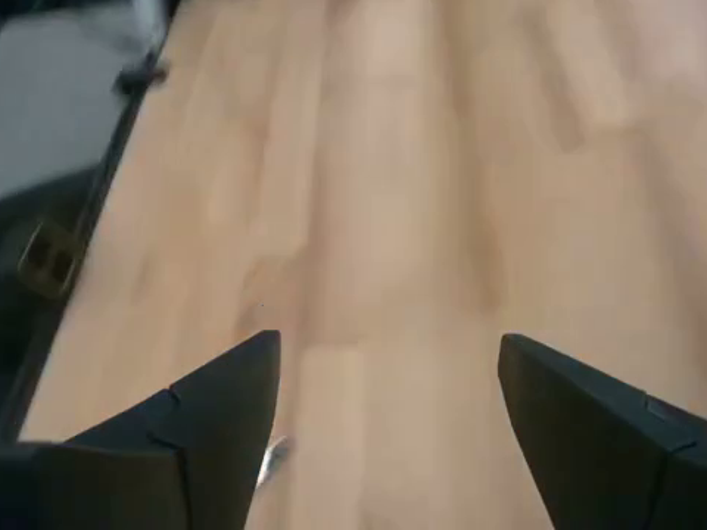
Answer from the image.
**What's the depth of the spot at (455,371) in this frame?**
around 31cm

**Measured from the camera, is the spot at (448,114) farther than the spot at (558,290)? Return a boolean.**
true

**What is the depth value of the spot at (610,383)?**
around 8cm

